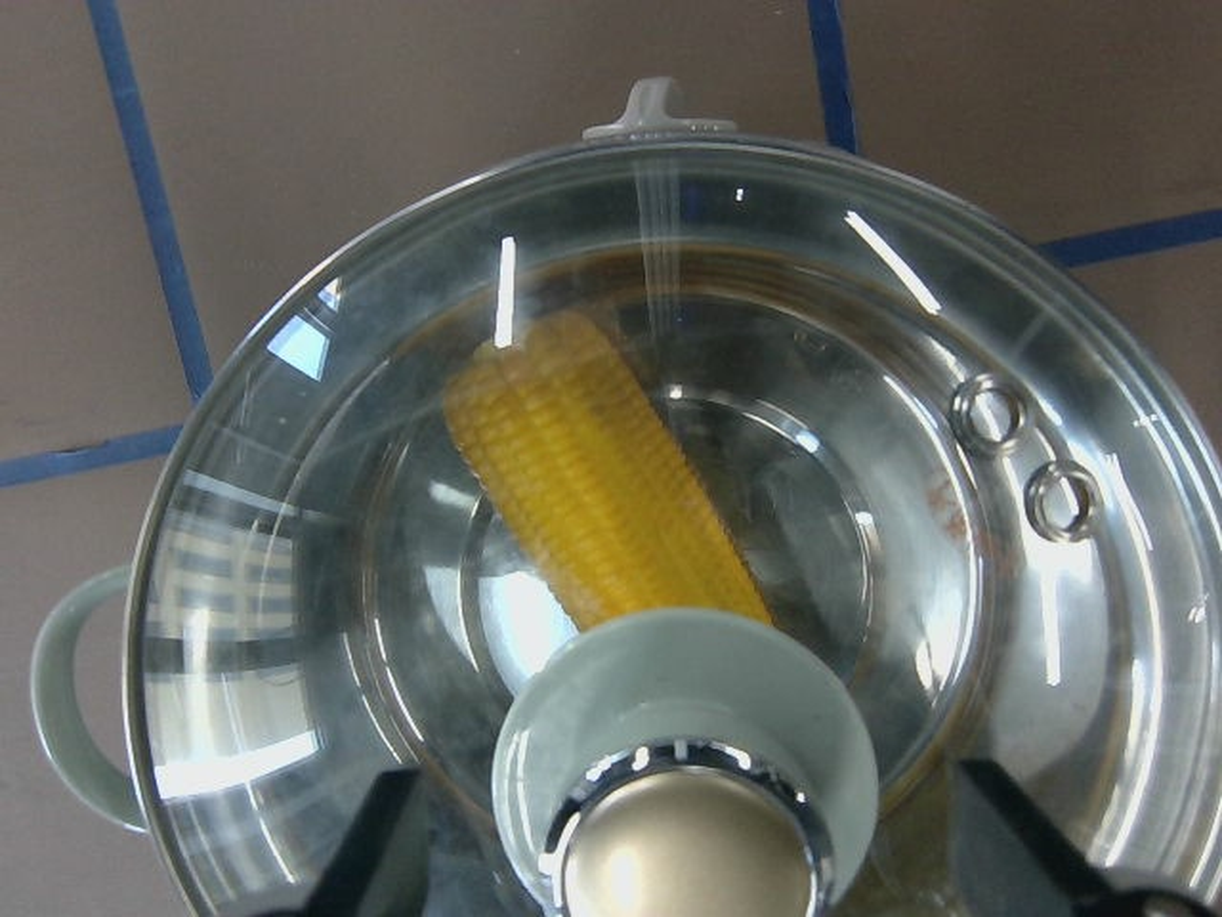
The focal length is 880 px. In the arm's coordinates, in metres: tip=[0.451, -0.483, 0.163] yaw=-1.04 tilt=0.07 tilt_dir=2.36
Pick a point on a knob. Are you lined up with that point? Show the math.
Knob: at (686, 862)
Going straight down, the gripper lands at: (682, 784)
Gap right in the picture ≈ 0.000 m
Gap up in the picture ≈ 0.000 m
Picture right, in the arm's axes = (cos(yaw), sin(yaw)) = (cos(-1.04), sin(-1.04)) = (0.506, -0.862)
Picture up, in the arm's axes = (-sin(yaw), cos(yaw)) = (0.862, 0.506)
Move = gap right × picture right + gap up × picture up = 0.000 × (0.506, -0.862) + 0.000 × (0.862, 0.506) = (0.000, 0.000) m
Goal = tip + move = (0.451, -0.483) + (0.000, 0.000) = (0.451, -0.483) m
Distance to move = √(0.000² + 0.000²) = 0.000 m
Lined up (within 0.02 m)? 0.000 < 0.02, so yes
